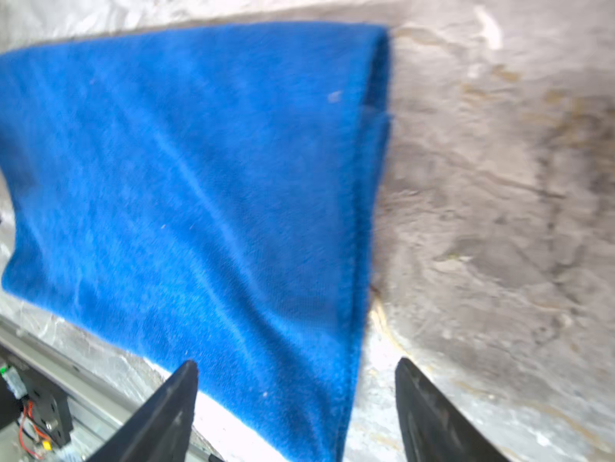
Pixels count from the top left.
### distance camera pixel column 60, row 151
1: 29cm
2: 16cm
2

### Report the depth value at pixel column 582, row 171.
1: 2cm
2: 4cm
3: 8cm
3

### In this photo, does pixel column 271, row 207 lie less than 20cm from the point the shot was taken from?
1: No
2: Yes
2

